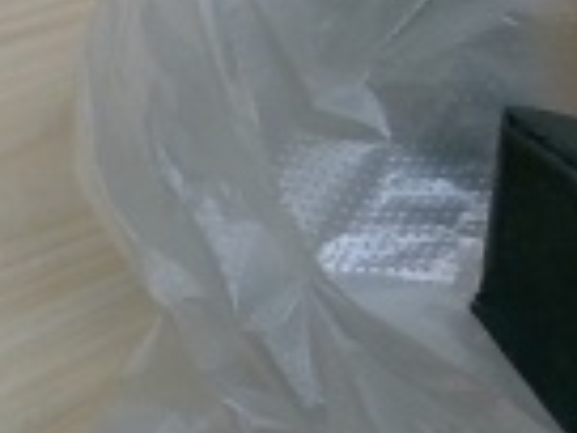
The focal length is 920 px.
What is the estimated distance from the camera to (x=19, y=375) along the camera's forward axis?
0.193 m

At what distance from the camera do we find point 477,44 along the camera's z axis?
12.9 cm

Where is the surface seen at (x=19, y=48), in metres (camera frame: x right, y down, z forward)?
(-0.077, -0.047, 0.251)

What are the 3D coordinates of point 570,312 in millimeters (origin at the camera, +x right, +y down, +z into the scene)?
(25, 8, 92)

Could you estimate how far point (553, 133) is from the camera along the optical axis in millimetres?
96

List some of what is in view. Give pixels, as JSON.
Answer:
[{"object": "plastic bag", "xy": [333, 82]}]

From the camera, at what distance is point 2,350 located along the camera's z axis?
195 mm

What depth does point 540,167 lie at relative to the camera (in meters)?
0.094

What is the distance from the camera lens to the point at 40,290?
0.207 meters

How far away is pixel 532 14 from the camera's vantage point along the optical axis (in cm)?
11.6

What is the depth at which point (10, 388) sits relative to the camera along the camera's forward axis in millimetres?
191

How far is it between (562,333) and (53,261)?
0.143m
